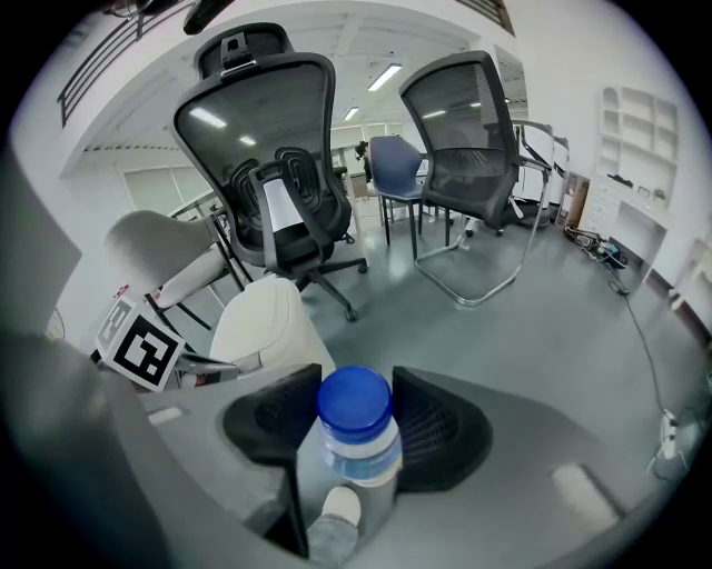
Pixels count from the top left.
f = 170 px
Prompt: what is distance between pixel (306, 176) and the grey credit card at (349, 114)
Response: grey credit card not found

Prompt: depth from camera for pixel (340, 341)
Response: 71.8 centimeters

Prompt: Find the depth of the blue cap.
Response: 7.6 centimeters

